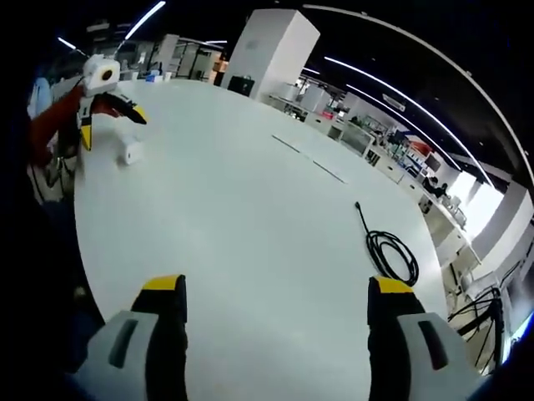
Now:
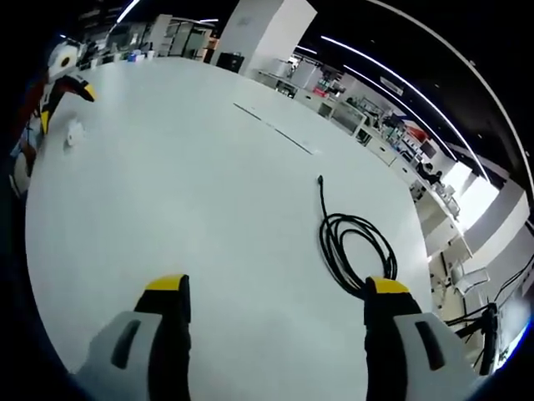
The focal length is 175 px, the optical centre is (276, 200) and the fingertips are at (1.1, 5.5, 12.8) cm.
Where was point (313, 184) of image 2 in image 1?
[352, 208]
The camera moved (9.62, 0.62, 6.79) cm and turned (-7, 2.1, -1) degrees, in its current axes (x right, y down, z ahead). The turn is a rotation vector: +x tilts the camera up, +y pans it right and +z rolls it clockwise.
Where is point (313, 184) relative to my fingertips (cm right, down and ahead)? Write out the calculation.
Same point in image 1: (352, 208)
Lens distortion: too large to triangulate
Depth ≈ 32.2 cm
Right of the camera = (x - centre x) × depth / focal length = (313 - 276) × 32.2 / 175 = 6.8 cm
Down from the camera = (y - centre y) × depth / focal length = (184 - 200) × 32.2 / 175 = -2.9 cm
From the fingertips = (right, down, depth) - fingertips = (6.8, -2.9, 32.2) - (1.1, 5.5, 12.8) = (5.7, -8.4, 19.4) cm
If I closed now, would that point be between the fingertips? no
